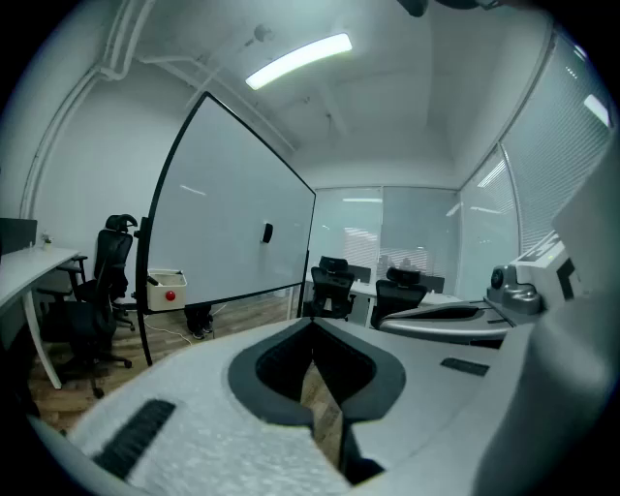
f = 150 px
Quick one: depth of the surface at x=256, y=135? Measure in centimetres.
about 66.8 centimetres
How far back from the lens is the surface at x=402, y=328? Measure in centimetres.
about 9.3 centimetres
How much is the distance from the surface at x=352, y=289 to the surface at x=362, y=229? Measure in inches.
about 40.1 inches
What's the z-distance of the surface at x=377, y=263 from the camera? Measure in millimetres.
about 2155 millimetres
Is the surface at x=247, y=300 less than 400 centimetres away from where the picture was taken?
yep
